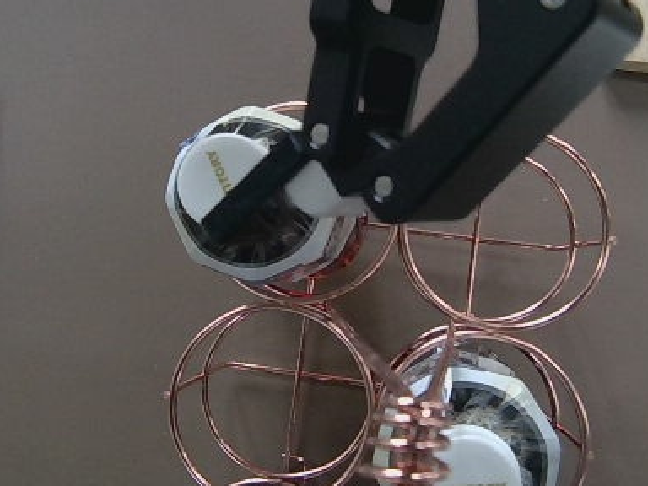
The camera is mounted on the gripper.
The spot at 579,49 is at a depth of 137 millimetres.
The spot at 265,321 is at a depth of 455 millimetres.
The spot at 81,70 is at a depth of 480 millimetres.
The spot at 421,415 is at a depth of 261 millimetres.
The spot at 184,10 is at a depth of 482 millimetres.
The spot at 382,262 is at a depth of 456 millimetres.
